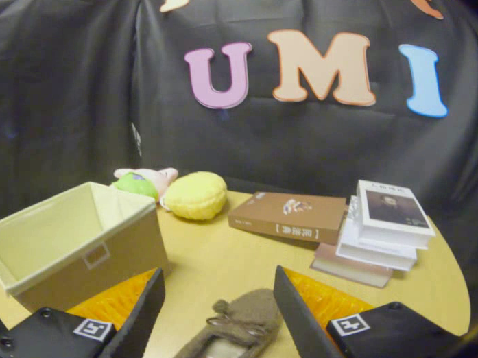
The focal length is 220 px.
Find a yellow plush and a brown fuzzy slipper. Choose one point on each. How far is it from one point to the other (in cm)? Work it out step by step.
Yellow plush: at (193, 199), depth: about 54.6 cm
Brown fuzzy slipper: at (218, 348), depth: about 23.2 cm
Gap across the image: about 23.0 cm
Depth gap = 54.6 - 23.2 = 31.4 cm
Distance = sqrt(gap across the image^2 + depth gap^2) = sqrt(23.0^2 + 31.4^2) = 38.9 cm
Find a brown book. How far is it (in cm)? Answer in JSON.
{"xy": [294, 216], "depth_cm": 47.6}
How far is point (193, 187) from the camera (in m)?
0.574
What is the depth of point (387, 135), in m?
0.576
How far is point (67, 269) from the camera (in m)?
0.200
